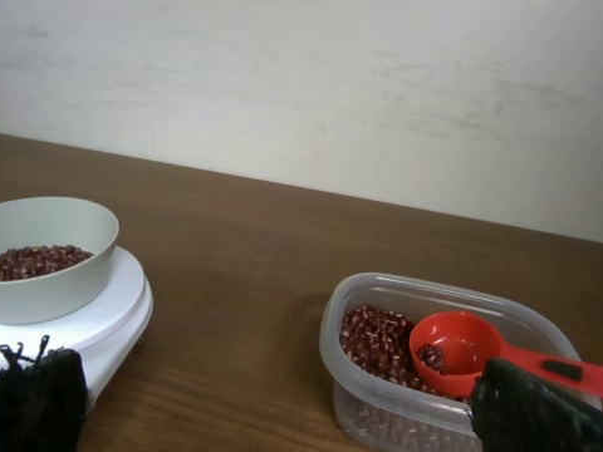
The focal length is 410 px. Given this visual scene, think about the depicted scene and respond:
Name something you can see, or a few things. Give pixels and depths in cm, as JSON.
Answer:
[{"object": "scale", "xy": [108, 328], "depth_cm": 28.8}, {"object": "tub", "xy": [415, 414], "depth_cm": 22.0}, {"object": "bowl", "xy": [25, 283], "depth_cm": 24.2}]

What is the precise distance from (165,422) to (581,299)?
45.1 centimetres

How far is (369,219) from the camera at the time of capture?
0.576 meters

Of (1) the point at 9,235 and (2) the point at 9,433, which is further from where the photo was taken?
(1) the point at 9,235

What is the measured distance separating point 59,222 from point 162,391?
0.170 m

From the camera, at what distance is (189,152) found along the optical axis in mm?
651

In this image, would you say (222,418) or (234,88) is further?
(234,88)

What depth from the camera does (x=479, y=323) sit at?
29.7cm

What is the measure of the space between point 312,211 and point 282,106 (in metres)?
0.161

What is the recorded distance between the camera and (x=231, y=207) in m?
0.555

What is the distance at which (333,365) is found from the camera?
0.783ft

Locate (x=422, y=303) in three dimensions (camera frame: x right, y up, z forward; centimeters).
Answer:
(9.2, -5.9, 31.4)

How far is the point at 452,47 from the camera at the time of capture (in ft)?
1.720

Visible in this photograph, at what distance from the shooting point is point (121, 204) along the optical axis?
52.6 cm

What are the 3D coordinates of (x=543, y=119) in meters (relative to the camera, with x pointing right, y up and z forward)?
(0.317, 0.140, 0.545)

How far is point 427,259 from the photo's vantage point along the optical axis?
500 millimetres

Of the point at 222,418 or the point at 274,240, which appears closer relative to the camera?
the point at 222,418

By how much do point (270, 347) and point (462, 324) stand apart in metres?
0.152
